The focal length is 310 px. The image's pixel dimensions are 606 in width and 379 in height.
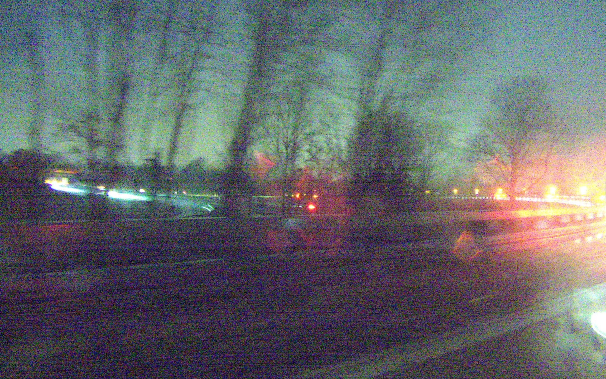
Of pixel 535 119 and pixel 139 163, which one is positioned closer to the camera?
pixel 139 163

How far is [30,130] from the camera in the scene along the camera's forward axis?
14009 millimetres

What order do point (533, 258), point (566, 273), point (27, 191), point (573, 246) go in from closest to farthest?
point (566, 273), point (533, 258), point (573, 246), point (27, 191)

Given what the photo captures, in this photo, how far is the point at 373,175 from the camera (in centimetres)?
1640

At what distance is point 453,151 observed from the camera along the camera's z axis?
39.8 ft

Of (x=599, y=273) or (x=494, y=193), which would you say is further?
(x=494, y=193)

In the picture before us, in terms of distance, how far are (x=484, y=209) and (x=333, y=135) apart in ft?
50.9

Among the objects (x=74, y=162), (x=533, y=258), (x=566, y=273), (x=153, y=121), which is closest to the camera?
(x=566, y=273)

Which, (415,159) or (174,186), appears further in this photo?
(415,159)

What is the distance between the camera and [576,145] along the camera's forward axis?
79.9ft

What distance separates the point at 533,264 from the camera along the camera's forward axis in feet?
21.2

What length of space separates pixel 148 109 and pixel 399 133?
12.8m

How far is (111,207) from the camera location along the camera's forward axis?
962 cm

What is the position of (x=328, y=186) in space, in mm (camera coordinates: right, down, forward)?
(2662, -568, 36554)

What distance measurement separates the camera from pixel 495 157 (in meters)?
27.6

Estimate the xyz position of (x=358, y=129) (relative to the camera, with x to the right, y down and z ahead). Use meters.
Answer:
(1.98, -2.22, 11.62)

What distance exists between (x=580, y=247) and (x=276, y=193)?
3696 centimetres

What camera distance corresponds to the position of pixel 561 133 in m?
24.2

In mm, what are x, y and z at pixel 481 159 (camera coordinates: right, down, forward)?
(14906, -2654, 26248)

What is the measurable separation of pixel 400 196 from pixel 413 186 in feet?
7.20

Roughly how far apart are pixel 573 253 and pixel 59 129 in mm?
27966

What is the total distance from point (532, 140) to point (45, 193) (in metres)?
36.0

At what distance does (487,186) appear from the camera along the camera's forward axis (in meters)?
79.3
